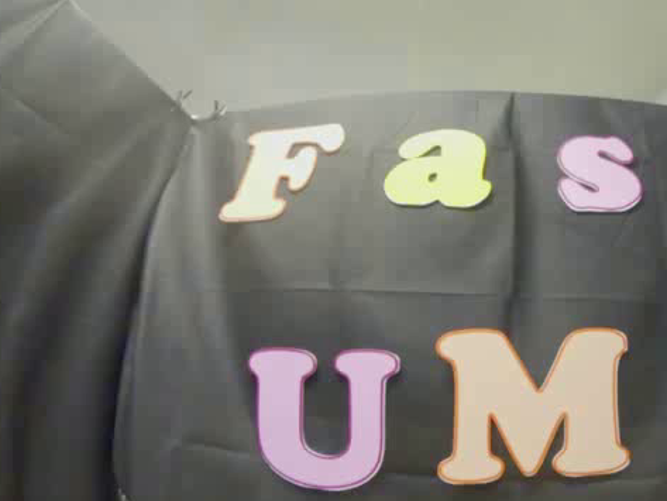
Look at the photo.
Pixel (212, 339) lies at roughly 91.2 cm from the camera.
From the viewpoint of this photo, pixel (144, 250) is 107.2 cm away.
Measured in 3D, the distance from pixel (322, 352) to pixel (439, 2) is 156.7 cm.
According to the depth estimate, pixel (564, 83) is 173.3 cm from the camera.
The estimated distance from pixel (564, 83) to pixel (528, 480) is 183.3 cm.
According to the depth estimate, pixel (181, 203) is 111.1 cm from the camera.
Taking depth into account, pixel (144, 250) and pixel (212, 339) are 34.3 cm apart.
